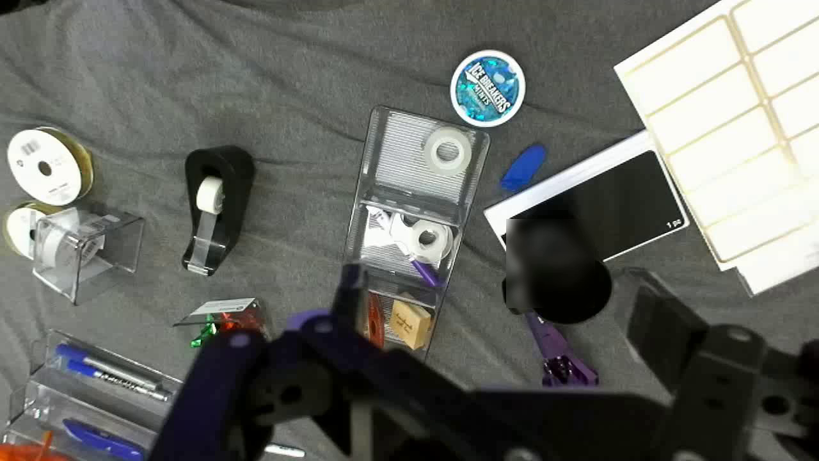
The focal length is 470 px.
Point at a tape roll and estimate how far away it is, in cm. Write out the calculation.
Location: (430, 153)
Opposite edges: (438, 174), (457, 128)
Apparent span = √((457 − 438)² + (174 − 128)²) = 50 px
Real span ≈ 5.6 cm
Depth = focal length × real span ÷ apparent span = 470 × 5.6 ÷ 50 = 52.6 cm
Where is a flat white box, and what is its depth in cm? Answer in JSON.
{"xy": [631, 205], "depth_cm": 54.6}
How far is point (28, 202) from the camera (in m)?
0.651
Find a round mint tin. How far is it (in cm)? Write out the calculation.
Location: (487, 88)
Opposite edges: (480, 127), (494, 51)
Apparent span = √((494 − 480)² + (127 − 51)²) = 77 px
Real span ≈ 7.9 cm
Depth = focal length × real span ÷ apparent span = 470 × 7.9 ÷ 77 = 48.2 cm
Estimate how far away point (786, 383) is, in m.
0.111
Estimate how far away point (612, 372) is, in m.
0.643
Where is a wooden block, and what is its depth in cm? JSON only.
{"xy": [410, 323], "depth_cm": 59.4}
